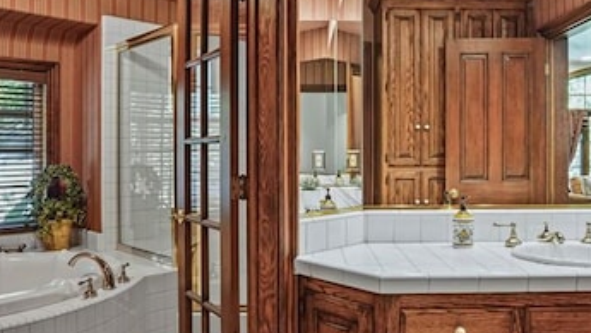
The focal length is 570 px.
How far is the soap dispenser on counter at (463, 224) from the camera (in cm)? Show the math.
Opposite edges: (462, 195), (462, 247)
True span ≈ 20.6 cm
Span in pixels = 247 − 195 = 52 px
Distance from the camera = focal length × true span / span in pixels = 570 × 20.6 / 52 = 225.8 cm
